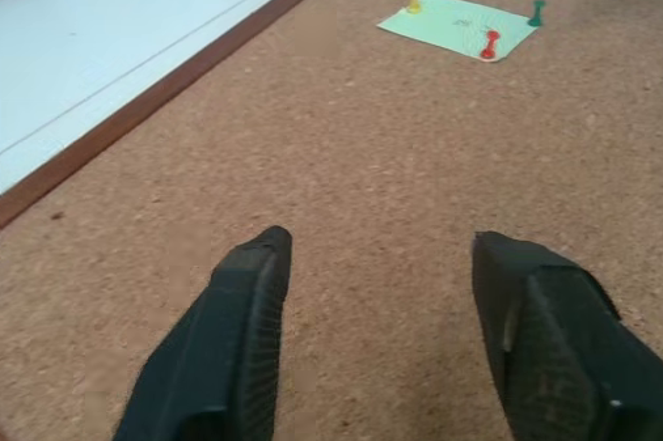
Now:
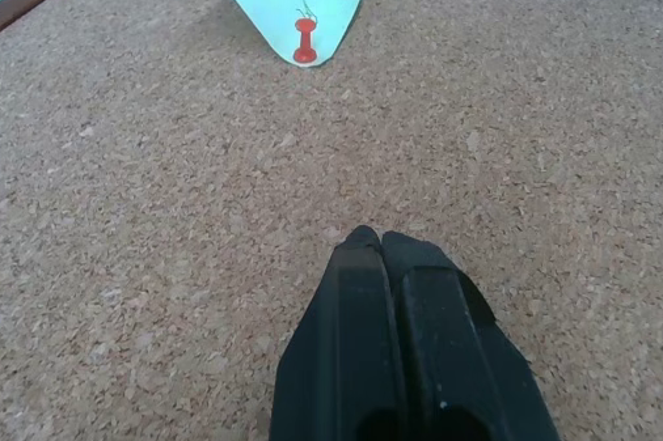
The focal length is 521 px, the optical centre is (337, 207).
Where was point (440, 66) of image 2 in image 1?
[579, 72]
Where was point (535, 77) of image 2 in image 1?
[643, 87]
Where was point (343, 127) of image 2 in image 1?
[508, 101]
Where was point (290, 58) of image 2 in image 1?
[477, 55]
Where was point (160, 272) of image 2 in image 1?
[398, 161]
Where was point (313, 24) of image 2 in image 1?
[498, 35]
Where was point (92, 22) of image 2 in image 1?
[343, 15]
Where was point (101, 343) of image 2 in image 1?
[369, 188]
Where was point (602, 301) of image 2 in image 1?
[645, 210]
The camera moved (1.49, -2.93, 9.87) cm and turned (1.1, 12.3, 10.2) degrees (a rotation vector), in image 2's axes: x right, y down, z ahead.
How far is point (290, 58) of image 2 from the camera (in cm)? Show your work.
In image 1: (477, 55)
Lens distortion: small
Corrected for the turn = (477, 55) rotated by (-1.1, -12.3, -10.2) degrees = (335, 58)
Disparity in x = 335 - 290 = 45 px
Pixels from centre = 335 - 337 = -2 px
Depth = (focal length × move right - pixels from centre × move ahead) / disparity = (521 × 1.49 - (-2) × 9.87) / 45 = (776.29 - (-19.74)) / 45 = 796.03 / 45 = 17.7 cm
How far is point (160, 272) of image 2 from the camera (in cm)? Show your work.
In image 1: (398, 161)
Lens distortion: small
Corrected for the turn = (398, 161) rotated by (-1.1, -12.3, -10.2) degrees = (278, 171)
Disparity in x = 278 - 160 = 118 px
Pixels from centre = 278 - 337 = -59 px
Depth = (focal length × move right - pixels from centre × move ahead) / disparity = (521 × 1.49 - (-59) × 9.87) / 118 = (776.29 - (-582.33)) / 118 = 1358.62 / 118 = 11.5 cm
